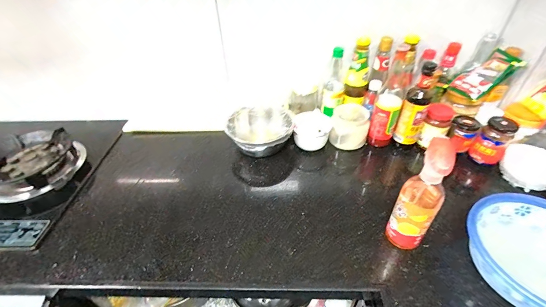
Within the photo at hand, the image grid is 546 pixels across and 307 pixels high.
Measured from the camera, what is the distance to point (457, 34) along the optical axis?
0.753 metres

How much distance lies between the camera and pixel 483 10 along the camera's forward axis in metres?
0.705

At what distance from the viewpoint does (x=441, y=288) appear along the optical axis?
19.58 inches

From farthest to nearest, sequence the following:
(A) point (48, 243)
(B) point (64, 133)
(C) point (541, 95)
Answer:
(B) point (64, 133)
(C) point (541, 95)
(A) point (48, 243)

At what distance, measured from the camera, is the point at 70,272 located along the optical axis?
543 mm

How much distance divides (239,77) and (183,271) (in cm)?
69.6

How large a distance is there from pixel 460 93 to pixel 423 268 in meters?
0.480

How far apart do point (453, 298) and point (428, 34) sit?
68.2 cm

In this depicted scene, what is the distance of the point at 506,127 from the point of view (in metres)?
0.634

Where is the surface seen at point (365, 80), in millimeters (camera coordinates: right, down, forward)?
(269, -214, 778)

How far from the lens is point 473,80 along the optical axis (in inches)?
27.80

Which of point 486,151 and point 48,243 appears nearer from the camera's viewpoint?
point 48,243

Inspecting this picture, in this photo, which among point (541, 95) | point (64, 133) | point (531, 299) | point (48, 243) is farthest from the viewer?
point (64, 133)

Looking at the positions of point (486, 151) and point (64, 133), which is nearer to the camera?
point (486, 151)

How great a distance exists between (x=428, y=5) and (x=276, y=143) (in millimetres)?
556

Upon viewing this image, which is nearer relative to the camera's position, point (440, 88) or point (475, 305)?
point (475, 305)

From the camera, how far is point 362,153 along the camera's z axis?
2.681ft

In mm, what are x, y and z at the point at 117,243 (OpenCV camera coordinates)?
(-341, 199, 589)

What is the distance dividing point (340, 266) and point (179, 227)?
0.360 metres

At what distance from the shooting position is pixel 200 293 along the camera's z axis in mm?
521

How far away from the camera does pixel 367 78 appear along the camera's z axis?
788 millimetres

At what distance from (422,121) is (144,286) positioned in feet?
2.469

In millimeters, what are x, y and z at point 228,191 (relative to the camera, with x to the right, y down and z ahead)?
(-114, 99, 693)
